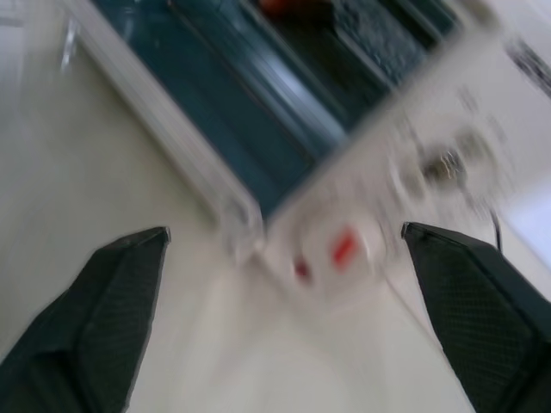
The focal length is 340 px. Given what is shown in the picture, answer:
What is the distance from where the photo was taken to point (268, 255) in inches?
9.04

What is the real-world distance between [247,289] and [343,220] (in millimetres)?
79

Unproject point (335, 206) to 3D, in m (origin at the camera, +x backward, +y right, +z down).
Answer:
(-0.180, 0.034, 0.001)

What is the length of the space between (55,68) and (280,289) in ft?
0.758

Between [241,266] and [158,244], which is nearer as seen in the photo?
[158,244]

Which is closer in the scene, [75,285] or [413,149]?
[75,285]

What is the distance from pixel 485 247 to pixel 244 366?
15.0 centimetres

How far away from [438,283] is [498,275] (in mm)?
19

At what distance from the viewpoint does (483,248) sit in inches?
2.95

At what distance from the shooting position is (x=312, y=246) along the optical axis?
200 millimetres

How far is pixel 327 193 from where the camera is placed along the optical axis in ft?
0.594

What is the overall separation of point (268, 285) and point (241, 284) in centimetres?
1.9

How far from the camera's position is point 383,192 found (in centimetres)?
16.3

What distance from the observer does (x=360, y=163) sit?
0.166 metres

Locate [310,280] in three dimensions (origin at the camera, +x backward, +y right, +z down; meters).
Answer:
(-0.215, 0.025, 0.048)

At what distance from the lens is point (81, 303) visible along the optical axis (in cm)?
6.1

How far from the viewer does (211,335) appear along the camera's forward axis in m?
0.188

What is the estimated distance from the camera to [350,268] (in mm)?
185

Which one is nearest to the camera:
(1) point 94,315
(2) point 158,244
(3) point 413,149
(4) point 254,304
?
(1) point 94,315

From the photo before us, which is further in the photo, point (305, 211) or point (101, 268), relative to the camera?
point (305, 211)

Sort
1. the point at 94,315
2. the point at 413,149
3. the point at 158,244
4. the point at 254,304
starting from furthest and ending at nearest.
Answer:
the point at 254,304 > the point at 413,149 > the point at 158,244 > the point at 94,315

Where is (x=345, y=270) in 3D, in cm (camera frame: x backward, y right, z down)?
(-18.9, 4.1, 3.6)

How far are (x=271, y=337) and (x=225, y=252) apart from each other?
60 mm
